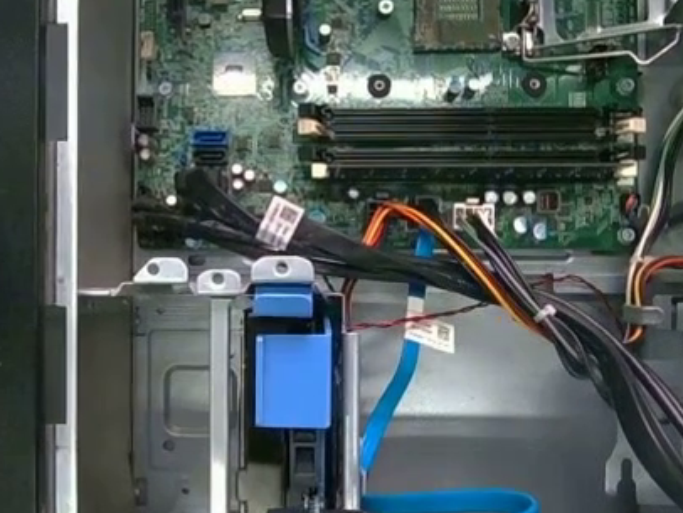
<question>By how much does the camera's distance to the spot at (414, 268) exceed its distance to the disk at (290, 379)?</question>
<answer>Approximately 8.9 centimetres.</answer>
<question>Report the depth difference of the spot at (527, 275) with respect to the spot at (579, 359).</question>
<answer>The spot at (527, 275) is 6.9 centimetres farther back.</answer>
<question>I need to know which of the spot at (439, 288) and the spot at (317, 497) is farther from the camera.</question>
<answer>The spot at (439, 288), I'd say.</answer>
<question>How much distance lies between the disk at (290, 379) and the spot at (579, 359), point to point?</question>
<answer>Roughly 14.0 centimetres.</answer>
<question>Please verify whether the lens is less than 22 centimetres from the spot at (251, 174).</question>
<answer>No</answer>
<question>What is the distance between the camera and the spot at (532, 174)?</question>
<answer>Estimated at 32.5 centimetres.</answer>
